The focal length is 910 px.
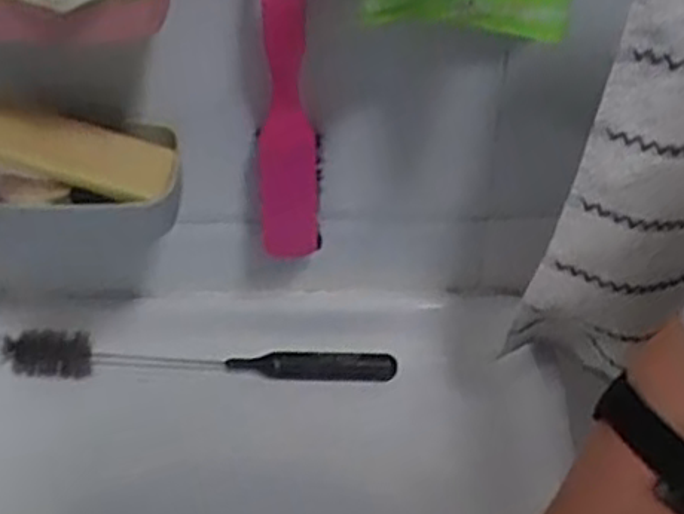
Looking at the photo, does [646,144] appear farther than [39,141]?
No

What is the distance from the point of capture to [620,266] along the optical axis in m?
0.52

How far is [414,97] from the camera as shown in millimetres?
611

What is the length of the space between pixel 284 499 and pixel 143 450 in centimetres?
11.0

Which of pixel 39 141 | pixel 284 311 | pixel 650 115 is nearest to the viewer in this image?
pixel 650 115

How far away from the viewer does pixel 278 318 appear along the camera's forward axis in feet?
2.24

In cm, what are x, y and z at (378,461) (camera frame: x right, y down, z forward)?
(2.6, 14.9, 67.0)

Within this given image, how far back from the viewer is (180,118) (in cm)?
60.8

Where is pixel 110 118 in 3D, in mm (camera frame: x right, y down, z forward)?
(-164, -98, 632)

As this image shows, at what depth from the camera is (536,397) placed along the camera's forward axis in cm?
66.2

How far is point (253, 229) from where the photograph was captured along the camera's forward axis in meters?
0.67

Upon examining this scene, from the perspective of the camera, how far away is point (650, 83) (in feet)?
1.50

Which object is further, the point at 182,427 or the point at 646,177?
the point at 182,427

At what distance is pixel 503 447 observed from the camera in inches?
26.23

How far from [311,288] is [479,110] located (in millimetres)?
188

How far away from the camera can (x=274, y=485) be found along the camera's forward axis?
2.190 ft

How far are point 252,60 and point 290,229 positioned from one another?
0.397 feet

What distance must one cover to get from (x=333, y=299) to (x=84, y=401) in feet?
0.66

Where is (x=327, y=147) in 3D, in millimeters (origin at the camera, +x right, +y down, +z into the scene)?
(-10, -75, 621)

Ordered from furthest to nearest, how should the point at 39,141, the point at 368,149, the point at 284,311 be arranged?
the point at 284,311
the point at 368,149
the point at 39,141

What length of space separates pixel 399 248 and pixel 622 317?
187 mm

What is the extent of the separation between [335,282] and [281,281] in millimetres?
41

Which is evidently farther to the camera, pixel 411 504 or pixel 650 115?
pixel 411 504
